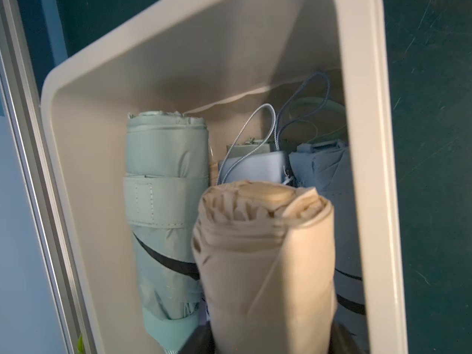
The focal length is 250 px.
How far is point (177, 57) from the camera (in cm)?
14.1
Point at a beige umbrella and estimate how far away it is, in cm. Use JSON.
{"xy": [264, 273], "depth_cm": 7.0}
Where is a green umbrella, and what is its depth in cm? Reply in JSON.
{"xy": [167, 185], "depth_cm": 15.5}
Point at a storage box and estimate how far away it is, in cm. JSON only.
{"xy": [370, 138], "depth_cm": 8.7}
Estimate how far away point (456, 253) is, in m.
0.200
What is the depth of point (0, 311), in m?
0.303
